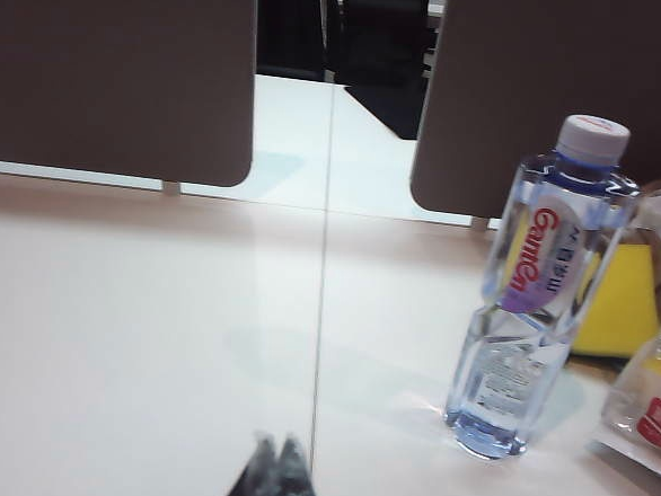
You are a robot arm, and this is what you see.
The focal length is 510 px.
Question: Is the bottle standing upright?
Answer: Yes, it's upright.

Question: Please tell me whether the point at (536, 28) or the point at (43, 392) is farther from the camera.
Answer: point at (536, 28)

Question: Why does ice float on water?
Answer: Ice floats because water expands as it freezes, making ice less dense than liquid water.

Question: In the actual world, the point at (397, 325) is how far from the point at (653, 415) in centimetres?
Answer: 21

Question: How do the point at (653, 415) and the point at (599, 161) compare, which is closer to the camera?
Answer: point at (599, 161)

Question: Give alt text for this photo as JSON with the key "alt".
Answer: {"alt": "A clear plastic water bottle with a white cap on a white desk, with dark divider panels behind it."}

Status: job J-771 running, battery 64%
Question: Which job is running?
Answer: The job running is J-771.

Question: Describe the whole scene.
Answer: A clear plastic bottle with a white cap stands on the right side of a glossy white desk. Something yellow and some clear packaging sit near the right edge, and dark divider panels stand along the back. The tip of a dark gripper shows at the bottom.

